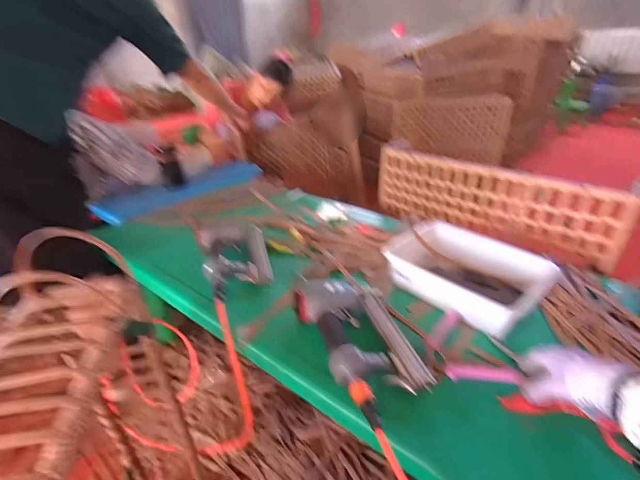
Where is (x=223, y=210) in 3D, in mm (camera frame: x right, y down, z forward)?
(-293, -88, 1046)

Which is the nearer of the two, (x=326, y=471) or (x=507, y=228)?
(x=326, y=471)

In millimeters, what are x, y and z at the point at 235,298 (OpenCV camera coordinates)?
(-164, 113, 668)

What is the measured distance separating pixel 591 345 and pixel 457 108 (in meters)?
1.567

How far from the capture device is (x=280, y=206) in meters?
1.092

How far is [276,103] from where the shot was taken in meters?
1.708

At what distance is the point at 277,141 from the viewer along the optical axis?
1.704 metres

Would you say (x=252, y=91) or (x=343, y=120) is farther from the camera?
(x=343, y=120)

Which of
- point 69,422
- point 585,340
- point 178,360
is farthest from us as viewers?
point 178,360

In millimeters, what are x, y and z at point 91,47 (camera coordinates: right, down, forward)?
(-571, -482, 864)

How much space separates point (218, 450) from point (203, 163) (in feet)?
3.285

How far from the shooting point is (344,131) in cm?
192.1

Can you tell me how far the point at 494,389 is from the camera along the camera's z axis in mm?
494

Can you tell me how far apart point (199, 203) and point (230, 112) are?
1.691 ft

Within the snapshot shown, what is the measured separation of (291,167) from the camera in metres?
1.786

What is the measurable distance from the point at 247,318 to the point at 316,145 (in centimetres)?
134.5

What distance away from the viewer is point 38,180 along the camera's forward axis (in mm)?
708

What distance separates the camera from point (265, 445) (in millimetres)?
867

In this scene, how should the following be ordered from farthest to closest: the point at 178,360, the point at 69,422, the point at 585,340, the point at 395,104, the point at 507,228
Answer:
the point at 395,104 → the point at 178,360 → the point at 507,228 → the point at 585,340 → the point at 69,422

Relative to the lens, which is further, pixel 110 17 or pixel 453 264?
pixel 110 17

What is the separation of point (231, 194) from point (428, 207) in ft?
1.991

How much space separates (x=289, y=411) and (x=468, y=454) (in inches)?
24.14

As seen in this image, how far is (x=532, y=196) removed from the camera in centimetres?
82.3
